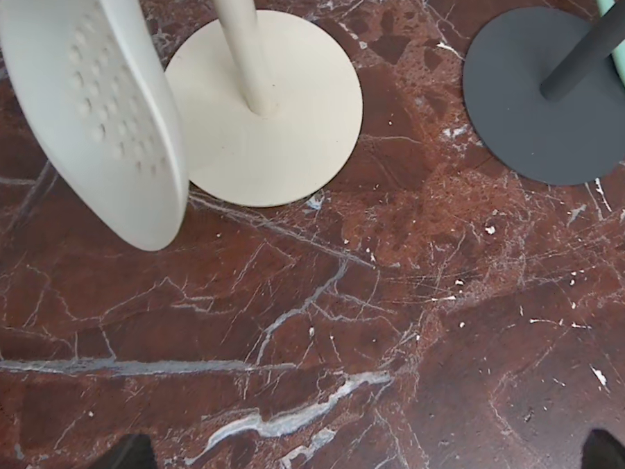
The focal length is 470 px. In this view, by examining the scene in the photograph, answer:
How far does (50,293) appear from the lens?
1.019 feet

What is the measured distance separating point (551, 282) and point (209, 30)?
0.293 metres

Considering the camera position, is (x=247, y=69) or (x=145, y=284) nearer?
(x=247, y=69)

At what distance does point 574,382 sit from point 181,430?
0.247m

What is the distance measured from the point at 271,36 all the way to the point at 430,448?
0.922 feet

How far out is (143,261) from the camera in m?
0.313

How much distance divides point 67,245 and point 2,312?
0.048 meters

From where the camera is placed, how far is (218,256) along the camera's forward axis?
1.027 ft

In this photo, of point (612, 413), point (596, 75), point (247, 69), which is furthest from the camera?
point (596, 75)

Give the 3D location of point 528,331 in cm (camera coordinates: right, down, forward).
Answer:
(14.6, 6.0, 30.2)

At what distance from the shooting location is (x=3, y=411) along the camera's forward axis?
29.9 cm

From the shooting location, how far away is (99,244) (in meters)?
0.316

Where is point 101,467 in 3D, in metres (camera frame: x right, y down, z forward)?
(-0.036, 0.037, 0.091)

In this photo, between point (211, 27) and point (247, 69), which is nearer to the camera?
point (247, 69)

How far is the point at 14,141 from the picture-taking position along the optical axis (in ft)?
1.078

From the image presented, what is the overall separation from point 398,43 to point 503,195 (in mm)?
134

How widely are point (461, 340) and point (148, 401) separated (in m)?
0.194

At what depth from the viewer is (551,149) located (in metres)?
0.321

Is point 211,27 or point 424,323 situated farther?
point 211,27

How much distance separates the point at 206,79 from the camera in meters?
0.330

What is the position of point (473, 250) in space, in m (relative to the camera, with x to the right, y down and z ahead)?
(0.112, 0.009, 0.312)

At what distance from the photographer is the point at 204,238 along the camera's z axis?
315 mm

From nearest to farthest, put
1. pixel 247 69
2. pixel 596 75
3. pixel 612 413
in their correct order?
pixel 247 69 < pixel 612 413 < pixel 596 75
